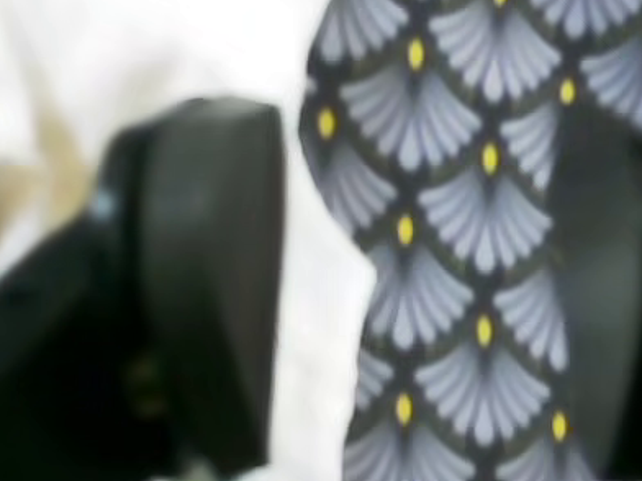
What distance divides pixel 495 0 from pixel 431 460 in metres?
0.106

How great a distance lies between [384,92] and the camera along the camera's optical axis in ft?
0.651

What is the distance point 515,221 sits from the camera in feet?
0.675

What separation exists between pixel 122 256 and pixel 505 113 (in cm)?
13.6

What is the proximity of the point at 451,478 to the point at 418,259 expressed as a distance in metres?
0.050

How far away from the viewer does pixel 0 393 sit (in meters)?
0.074

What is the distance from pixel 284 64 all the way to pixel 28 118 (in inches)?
1.83

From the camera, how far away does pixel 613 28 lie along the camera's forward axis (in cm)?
21.0

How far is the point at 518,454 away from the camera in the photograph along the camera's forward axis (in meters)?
0.204

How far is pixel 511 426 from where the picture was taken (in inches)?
8.05

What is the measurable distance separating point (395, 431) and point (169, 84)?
0.298 feet

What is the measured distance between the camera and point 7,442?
75 mm

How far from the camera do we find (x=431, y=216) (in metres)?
0.201

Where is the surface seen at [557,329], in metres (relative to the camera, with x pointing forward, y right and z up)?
(0.208, 0.057, -0.021)

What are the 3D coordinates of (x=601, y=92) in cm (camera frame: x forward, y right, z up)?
(21.0, 6.8, 3.6)

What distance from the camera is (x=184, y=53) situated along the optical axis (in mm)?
157

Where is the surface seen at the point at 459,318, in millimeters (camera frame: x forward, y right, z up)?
(202, 32, -18)
